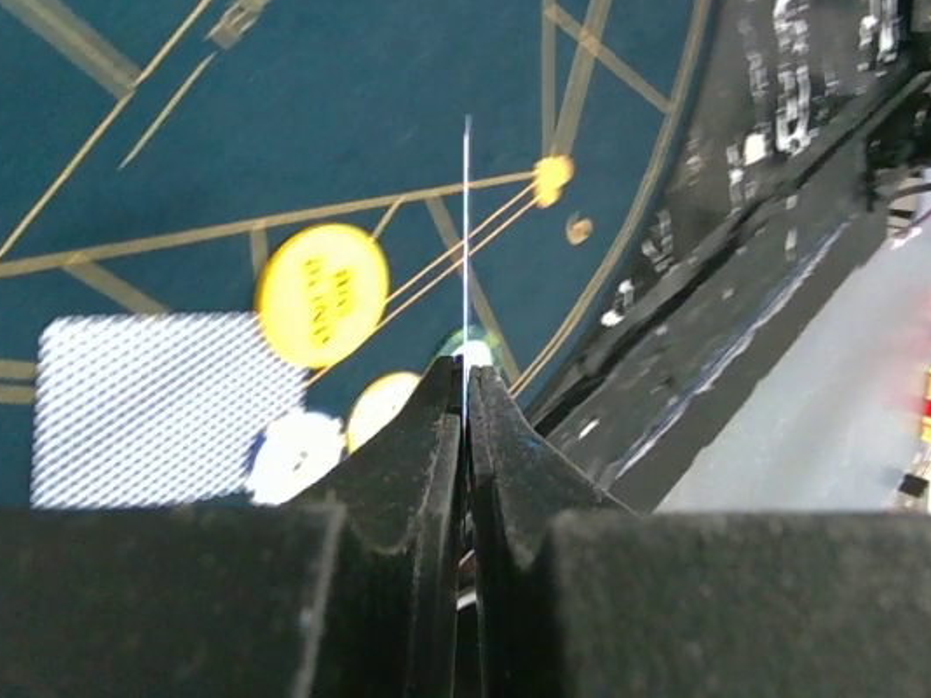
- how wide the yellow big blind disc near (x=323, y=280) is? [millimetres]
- Approximately 53 mm.
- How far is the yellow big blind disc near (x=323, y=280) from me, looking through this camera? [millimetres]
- Approximately 266 mm.
